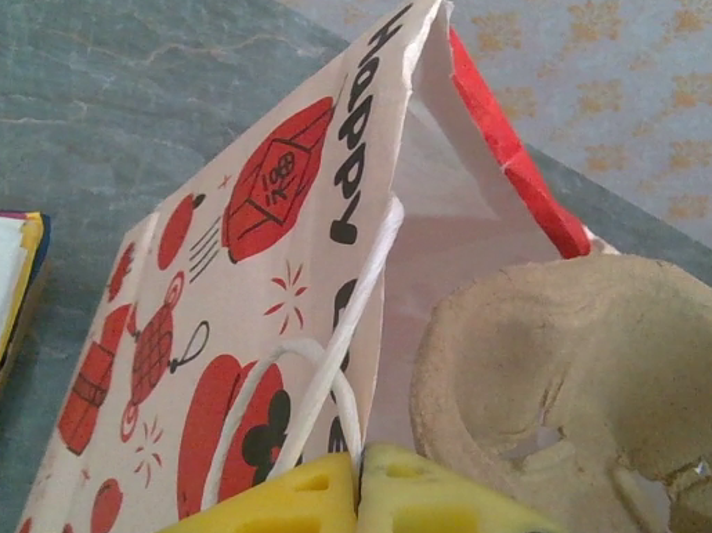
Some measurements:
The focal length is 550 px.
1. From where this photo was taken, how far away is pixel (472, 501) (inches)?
About 2.8 in from the camera.
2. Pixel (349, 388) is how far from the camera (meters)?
About 0.095 m.
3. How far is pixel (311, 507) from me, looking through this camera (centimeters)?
Looks like 7.0 cm.
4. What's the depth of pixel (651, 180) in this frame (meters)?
0.691 m, roughly.
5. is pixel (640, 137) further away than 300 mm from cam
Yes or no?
Yes
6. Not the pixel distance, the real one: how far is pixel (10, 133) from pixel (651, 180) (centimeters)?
Best guess: 70.0 cm.
